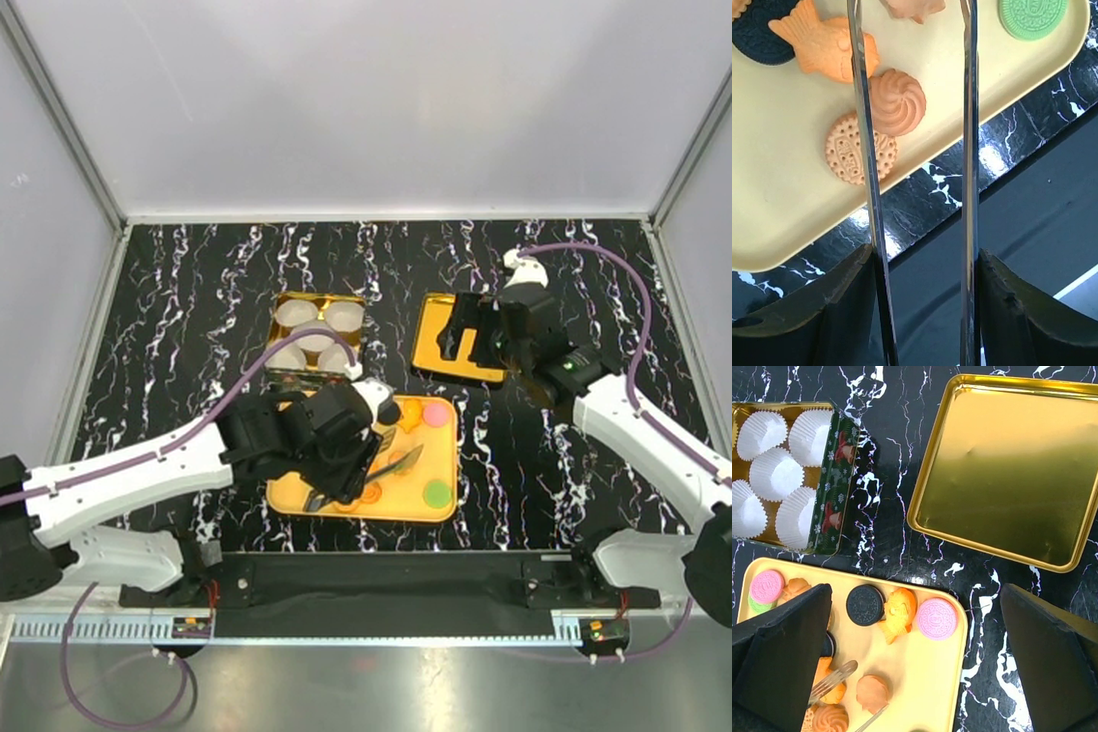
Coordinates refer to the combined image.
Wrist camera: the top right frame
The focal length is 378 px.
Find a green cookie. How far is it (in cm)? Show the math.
Position in the image: (1035, 3)
Edges: (999, 5), (1067, 5)
Size in pixels = 1067 - 999 = 68 px
Actual size ≈ 4.5 cm
Distance = focal length * actual size / size in pixels = 378 * 4.5 / 68 = 25.0 cm
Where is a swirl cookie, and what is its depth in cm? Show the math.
Position in the image: (896, 102)
Edges: (896, 69), (899, 136)
Size in pixels = sqrt((899 - 896)^2 + (136 - 69)^2) = 67 px
Actual size ≈ 4.2 cm
Distance = focal length * actual size / size in pixels = 378 * 4.2 / 67 = 23.7 cm
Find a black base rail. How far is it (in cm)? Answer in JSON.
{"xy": [1084, 192], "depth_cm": 30.7}
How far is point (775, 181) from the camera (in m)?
0.259
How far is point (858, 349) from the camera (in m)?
0.112
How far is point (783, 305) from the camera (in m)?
0.085
